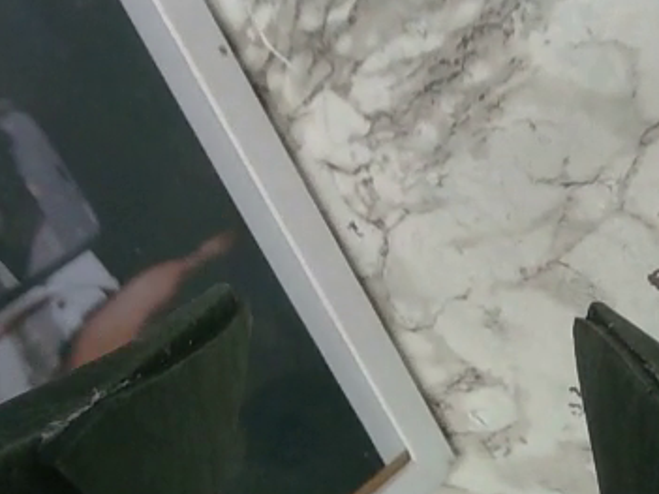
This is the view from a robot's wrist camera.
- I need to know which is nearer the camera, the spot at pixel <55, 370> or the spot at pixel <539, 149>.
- The spot at pixel <539, 149>.
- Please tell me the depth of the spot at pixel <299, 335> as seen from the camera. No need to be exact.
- 378 millimetres.
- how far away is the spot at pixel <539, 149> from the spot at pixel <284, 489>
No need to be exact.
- 208 millimetres.
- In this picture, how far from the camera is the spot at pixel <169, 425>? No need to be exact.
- 114 millimetres.
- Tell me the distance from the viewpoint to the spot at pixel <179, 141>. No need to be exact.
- 356 millimetres.
